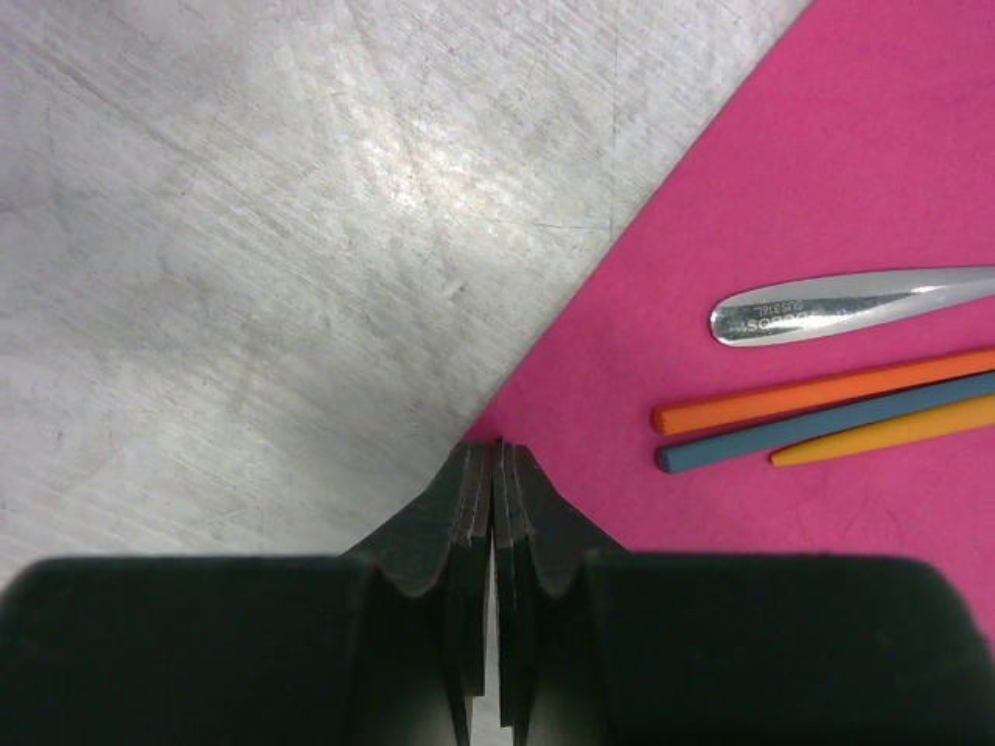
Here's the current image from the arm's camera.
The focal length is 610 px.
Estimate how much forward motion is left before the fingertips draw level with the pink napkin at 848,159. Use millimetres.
60 millimeters

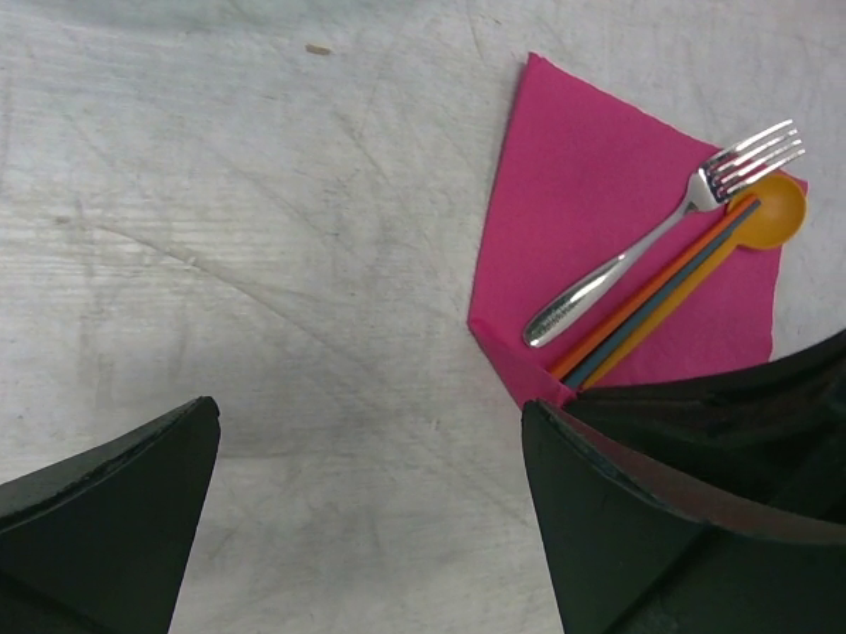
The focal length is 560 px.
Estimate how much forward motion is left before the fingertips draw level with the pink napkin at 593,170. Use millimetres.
169 millimeters

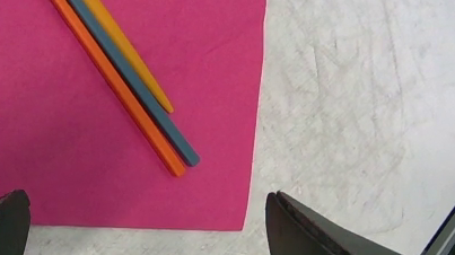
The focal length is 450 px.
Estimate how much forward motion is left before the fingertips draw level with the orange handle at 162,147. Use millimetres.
68 millimeters

